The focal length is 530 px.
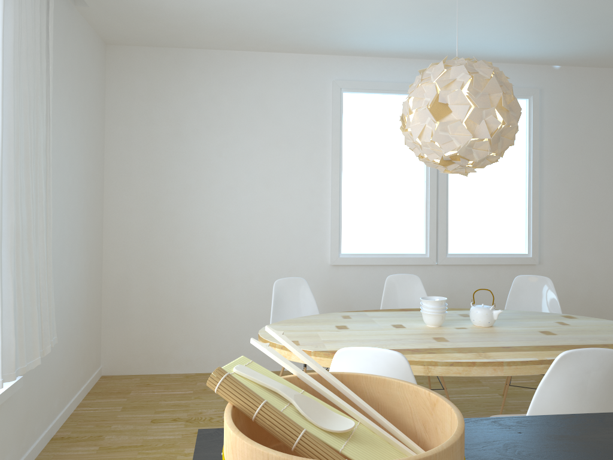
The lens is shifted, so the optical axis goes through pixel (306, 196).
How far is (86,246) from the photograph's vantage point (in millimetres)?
3860

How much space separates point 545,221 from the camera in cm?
480

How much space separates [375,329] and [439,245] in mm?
1901

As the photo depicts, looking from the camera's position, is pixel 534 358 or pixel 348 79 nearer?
pixel 534 358

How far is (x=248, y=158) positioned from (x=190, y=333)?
1534mm

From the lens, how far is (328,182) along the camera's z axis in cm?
456

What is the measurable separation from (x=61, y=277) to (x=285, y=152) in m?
2.01

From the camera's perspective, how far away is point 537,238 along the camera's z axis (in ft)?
15.6

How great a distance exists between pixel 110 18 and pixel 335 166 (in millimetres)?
2066

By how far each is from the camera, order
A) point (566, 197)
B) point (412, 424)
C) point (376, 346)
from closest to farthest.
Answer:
point (412, 424), point (376, 346), point (566, 197)

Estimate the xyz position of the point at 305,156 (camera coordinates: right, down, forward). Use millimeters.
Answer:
(-8, -342, 4538)

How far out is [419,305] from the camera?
3.90m

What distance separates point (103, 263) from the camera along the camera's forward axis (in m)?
4.32

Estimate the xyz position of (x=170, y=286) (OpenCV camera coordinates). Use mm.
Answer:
(-1127, 745, 4383)

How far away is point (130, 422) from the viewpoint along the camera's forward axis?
11.2 ft

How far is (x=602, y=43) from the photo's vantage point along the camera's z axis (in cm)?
416

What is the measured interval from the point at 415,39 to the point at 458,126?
1.75m

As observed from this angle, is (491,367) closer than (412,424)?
No

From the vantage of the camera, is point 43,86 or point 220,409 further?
point 220,409

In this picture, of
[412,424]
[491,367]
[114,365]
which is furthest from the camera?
[114,365]

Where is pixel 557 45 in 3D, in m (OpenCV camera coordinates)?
(2.00, -1.20, 4.22)

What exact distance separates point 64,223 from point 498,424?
298cm

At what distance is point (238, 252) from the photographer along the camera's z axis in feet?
14.6
